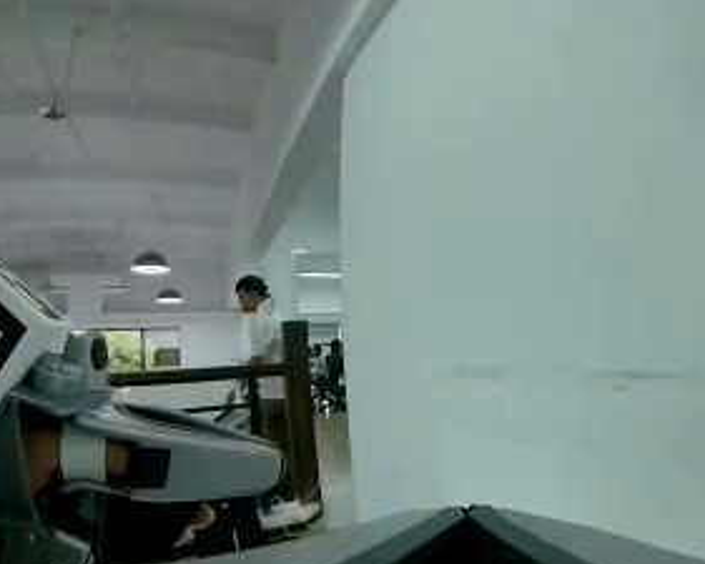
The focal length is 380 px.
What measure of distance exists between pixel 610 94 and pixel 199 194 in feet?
18.41

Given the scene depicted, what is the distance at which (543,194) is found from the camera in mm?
473

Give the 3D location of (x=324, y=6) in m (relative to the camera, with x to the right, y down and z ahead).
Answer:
(-0.196, -1.275, 1.650)

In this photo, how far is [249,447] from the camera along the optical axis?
0.616 ft

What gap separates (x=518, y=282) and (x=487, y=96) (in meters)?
0.33

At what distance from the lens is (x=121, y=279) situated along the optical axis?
5238mm

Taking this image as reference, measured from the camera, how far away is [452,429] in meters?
0.65

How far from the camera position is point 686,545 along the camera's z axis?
23.2cm

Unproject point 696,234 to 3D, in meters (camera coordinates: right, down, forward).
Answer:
(0.326, -0.058, 0.271)

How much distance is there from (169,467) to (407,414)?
720 mm

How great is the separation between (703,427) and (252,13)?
362.7 centimetres

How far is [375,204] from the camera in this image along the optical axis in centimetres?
102.6

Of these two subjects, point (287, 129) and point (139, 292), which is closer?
point (287, 129)

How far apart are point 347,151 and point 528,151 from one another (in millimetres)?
851

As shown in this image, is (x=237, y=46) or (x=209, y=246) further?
(x=209, y=246)

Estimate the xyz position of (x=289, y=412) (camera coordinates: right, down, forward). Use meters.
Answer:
(-0.385, 0.742, 2.186)

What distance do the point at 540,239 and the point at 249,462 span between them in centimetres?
45.0

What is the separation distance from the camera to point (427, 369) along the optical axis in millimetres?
742

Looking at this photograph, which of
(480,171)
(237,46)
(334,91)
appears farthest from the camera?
(237,46)

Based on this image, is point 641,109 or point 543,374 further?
point 543,374

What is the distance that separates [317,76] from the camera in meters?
1.53

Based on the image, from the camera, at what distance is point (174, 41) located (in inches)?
117.97

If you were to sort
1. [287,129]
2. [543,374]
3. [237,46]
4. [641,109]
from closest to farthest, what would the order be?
[641,109], [543,374], [287,129], [237,46]
